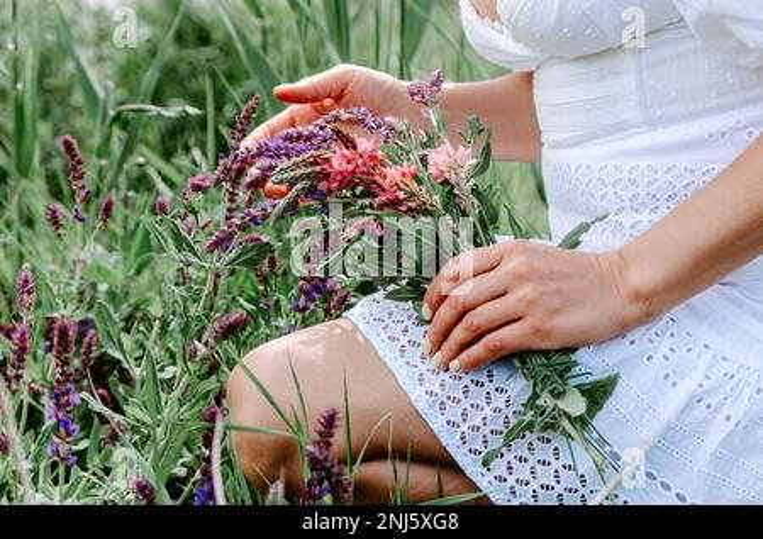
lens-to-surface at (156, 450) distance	1.61 metres.
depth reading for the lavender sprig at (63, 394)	1.59 metres.
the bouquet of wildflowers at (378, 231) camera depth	1.58 metres.
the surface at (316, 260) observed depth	1.72 metres.
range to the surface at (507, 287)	1.49 metres.
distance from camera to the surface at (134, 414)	1.64 metres.
